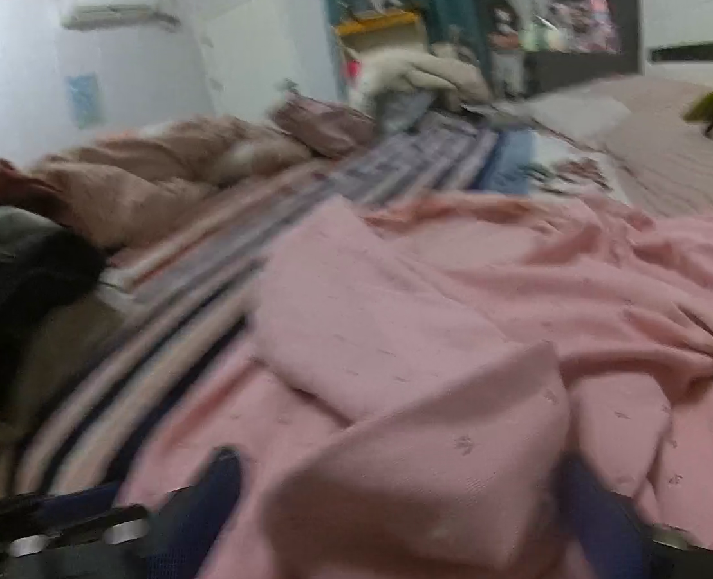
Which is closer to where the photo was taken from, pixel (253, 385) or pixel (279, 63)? Pixel (253, 385).
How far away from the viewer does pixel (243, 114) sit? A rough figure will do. 3383 millimeters.
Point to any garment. (470, 305)
